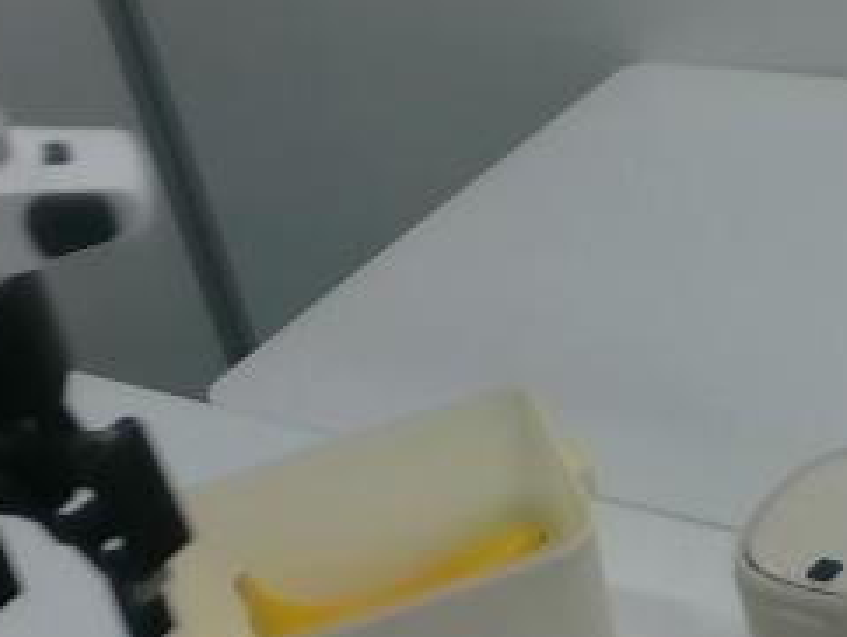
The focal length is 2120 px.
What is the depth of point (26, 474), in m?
0.839
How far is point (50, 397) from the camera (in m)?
0.826
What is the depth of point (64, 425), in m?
0.835
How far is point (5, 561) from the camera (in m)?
0.924
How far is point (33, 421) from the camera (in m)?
0.821
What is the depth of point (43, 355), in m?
0.822
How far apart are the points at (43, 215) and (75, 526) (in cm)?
13.0
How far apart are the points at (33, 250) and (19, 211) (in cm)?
1.6
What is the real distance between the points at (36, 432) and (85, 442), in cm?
2.2
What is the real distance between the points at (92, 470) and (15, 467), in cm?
4.6
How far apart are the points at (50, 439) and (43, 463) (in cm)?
1.0
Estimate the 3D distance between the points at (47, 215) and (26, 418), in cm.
8.4
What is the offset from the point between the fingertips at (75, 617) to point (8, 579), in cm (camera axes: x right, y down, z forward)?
-3.4, -1.5, 2.3
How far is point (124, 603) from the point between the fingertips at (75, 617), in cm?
5.7
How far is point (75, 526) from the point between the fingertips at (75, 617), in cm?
7.6
